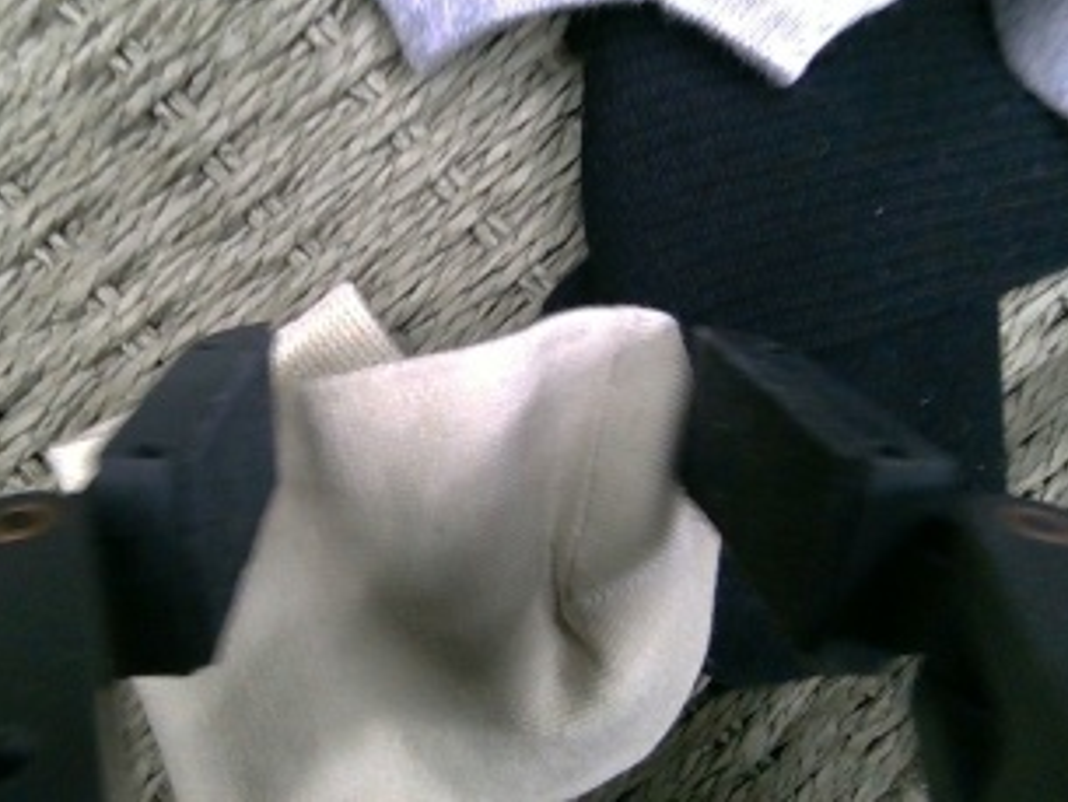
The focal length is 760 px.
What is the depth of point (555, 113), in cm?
12.4
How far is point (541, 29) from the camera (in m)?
0.122
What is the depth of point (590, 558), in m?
0.094
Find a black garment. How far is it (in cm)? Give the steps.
Position in the image: (824, 215)
Edges: (586, 64), (1065, 262)
Size in the image = sqrt((1065 - 586)**2 + (262 - 64)**2) = 518 px
True size ~ 8.3 cm
Distance = focal length * true size / size in the image = 760 * 8.3 / 518 = 12.2 cm
